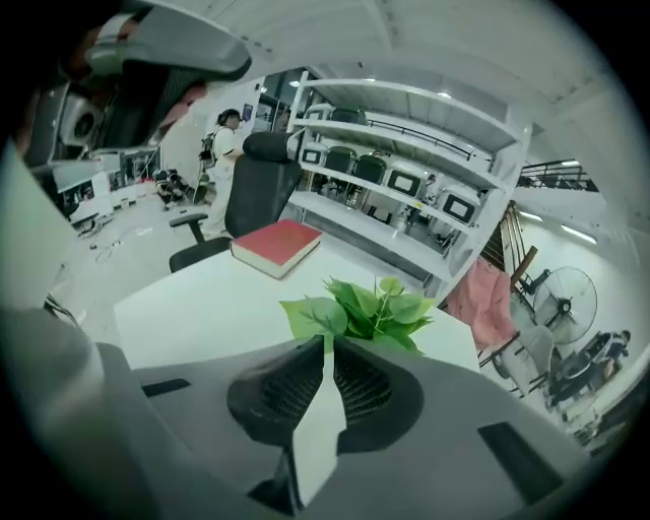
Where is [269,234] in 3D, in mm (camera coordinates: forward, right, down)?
(461, -182, -82)

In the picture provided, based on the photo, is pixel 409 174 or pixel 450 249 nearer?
pixel 409 174

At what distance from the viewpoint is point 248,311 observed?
11.39 inches

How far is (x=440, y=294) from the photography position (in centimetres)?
119.3

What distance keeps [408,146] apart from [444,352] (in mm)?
1348

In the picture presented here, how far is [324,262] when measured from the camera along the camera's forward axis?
19.95 inches

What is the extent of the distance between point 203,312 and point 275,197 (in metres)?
0.67

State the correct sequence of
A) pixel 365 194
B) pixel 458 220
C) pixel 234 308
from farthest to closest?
pixel 365 194, pixel 458 220, pixel 234 308

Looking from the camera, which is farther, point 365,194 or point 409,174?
point 365,194

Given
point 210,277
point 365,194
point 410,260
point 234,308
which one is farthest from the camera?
point 365,194

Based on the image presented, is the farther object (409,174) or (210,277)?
(409,174)

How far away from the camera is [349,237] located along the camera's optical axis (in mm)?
2171

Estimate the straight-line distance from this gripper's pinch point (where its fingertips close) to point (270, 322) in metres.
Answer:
0.22

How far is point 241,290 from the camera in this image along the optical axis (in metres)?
0.32

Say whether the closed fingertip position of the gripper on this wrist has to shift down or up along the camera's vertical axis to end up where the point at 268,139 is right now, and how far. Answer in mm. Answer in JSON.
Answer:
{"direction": "up", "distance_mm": 698}

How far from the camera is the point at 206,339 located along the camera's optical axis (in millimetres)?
212

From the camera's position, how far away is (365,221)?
159.6 centimetres

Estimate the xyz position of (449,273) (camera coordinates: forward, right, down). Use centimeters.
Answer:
(118.6, 111.8, 12.5)

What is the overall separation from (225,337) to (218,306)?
76mm

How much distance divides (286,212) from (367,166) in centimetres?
161.3

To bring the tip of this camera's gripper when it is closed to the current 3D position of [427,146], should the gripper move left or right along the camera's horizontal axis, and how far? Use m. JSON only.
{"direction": "right", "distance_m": 0.716}

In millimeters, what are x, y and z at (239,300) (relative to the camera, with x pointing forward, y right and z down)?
(302, -193, 87)

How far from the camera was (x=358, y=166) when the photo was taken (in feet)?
4.32

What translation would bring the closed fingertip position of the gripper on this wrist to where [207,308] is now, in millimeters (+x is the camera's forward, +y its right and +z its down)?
(152, -238, 46)

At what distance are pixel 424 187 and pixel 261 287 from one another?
123.5 centimetres

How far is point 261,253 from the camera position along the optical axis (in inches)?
14.68

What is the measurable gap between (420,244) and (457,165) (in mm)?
927
